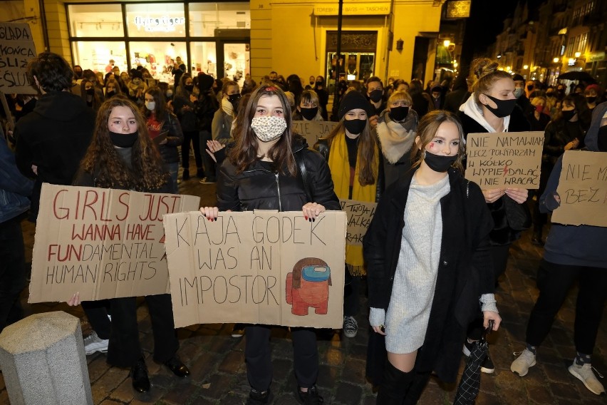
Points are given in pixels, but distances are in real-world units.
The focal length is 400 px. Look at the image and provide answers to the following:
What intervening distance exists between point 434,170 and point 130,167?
2.16 metres

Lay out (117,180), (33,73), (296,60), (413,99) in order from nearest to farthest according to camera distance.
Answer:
(117,180) < (33,73) < (413,99) < (296,60)

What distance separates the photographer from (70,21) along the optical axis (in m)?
18.3

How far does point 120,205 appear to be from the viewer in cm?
263

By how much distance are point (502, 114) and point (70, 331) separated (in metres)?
3.17

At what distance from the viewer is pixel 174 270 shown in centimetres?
248

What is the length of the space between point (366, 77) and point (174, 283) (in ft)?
47.7

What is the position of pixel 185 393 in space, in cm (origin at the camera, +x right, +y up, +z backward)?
(-96, -155, -323)

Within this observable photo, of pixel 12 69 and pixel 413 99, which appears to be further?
pixel 413 99

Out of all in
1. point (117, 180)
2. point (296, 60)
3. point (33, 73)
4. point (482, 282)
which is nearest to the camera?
point (482, 282)

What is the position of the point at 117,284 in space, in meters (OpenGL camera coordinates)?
(-1.28, -0.57, -2.75)

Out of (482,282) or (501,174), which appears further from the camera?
(501,174)

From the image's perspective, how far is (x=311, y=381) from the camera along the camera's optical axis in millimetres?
3020

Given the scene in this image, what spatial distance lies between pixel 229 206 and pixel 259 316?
2.50 feet

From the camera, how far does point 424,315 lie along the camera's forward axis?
8.07 ft

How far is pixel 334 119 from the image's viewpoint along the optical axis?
8977 millimetres

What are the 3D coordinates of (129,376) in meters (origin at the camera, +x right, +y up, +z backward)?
(-1.48, -1.47, -3.39)

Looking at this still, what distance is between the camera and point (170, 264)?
96.9 inches

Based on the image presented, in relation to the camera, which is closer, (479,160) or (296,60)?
(479,160)

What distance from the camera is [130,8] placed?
17344mm

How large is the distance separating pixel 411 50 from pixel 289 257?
46.7 ft

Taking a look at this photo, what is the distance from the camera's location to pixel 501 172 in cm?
290

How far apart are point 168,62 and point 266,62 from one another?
483 cm
